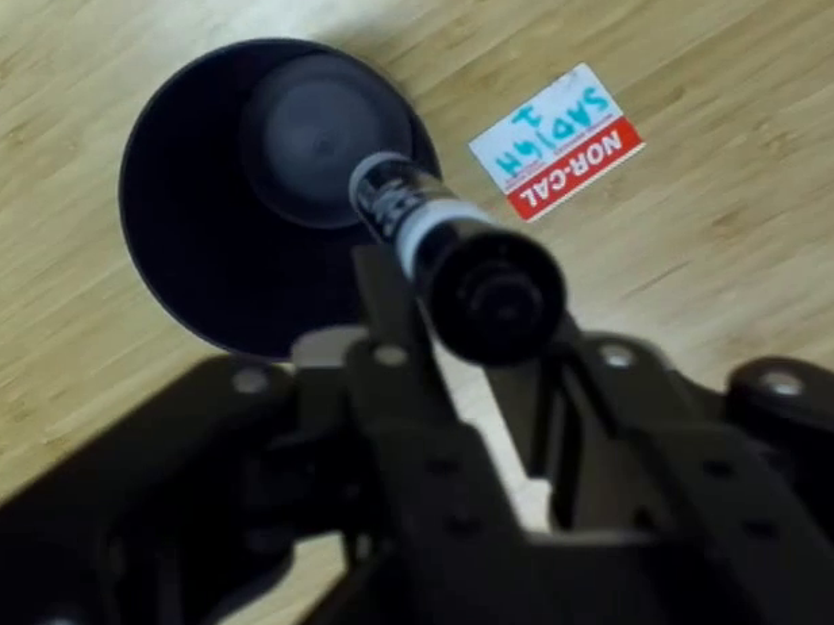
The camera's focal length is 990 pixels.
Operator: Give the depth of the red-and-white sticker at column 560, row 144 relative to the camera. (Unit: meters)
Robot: 0.365 m.
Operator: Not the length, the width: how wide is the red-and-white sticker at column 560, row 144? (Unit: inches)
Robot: 2.0 in.
